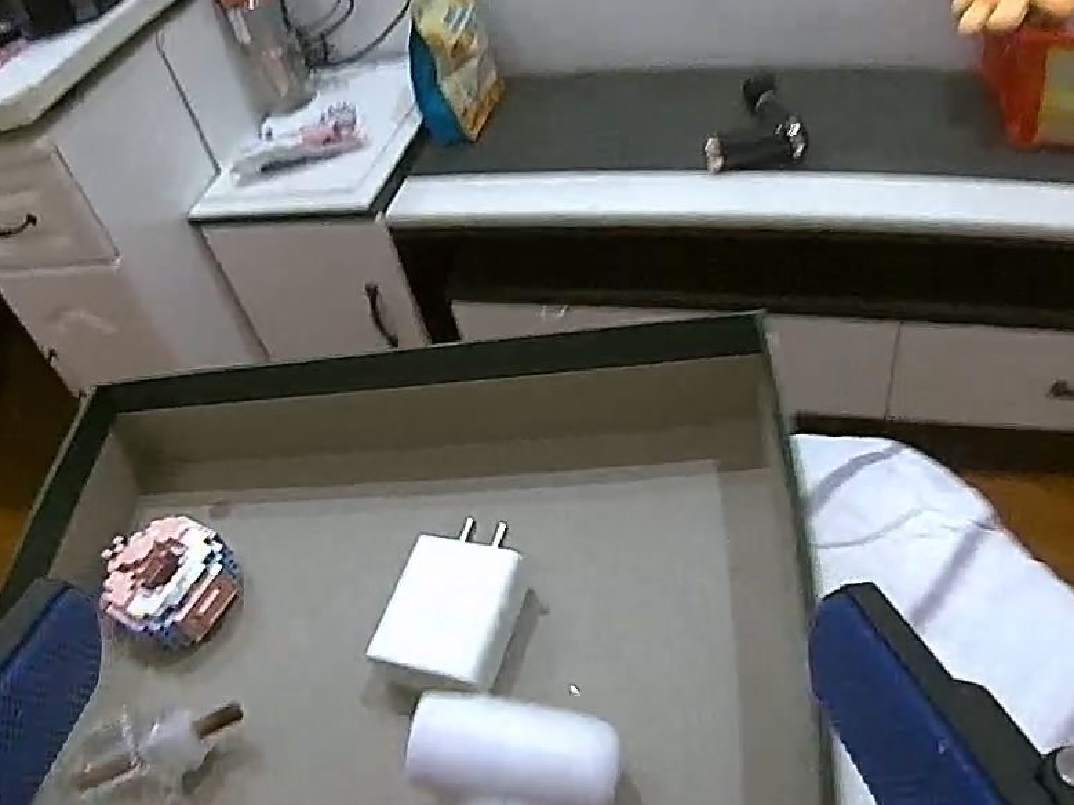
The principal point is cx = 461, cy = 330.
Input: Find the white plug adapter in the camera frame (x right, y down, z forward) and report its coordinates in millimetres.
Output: (17, 107, 197)
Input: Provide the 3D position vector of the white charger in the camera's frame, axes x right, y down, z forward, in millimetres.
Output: (2, 82, 271)
